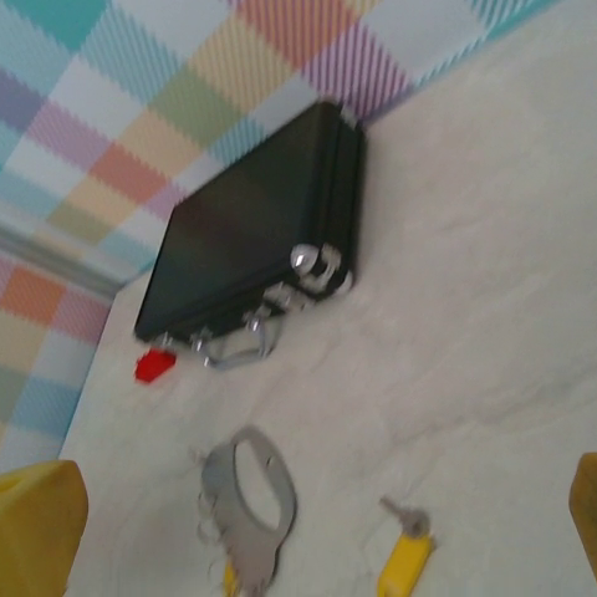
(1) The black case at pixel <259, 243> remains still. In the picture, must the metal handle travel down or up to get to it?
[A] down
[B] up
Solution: [B]
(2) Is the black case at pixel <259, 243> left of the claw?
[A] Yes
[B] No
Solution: [A]
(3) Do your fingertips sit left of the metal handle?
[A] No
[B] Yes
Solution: [A]
